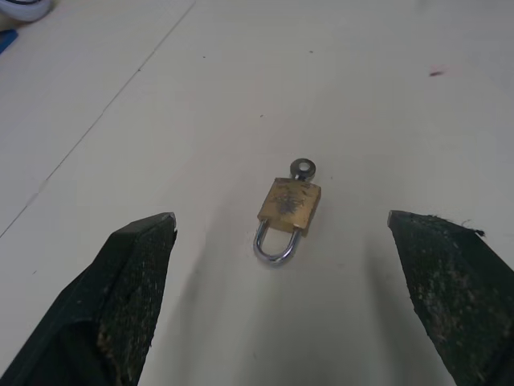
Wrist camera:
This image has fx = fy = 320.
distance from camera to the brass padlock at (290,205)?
13.9 cm.
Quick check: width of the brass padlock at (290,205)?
2.3 cm.
